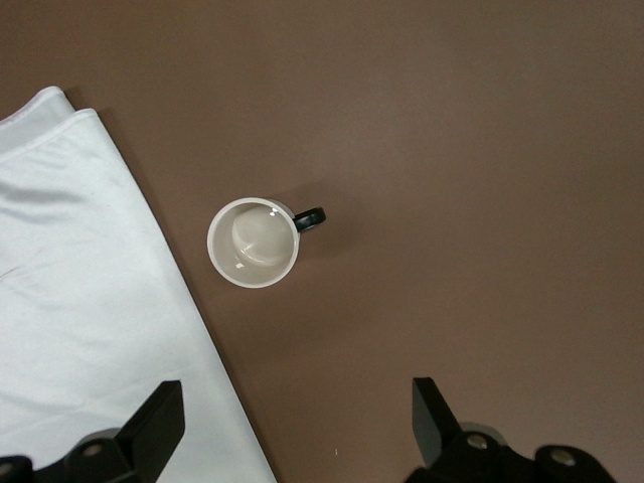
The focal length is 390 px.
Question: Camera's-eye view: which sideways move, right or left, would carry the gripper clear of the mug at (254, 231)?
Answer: Right

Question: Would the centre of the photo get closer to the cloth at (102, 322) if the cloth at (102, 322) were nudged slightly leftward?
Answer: No

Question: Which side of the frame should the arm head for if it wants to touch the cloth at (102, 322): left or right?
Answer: Left

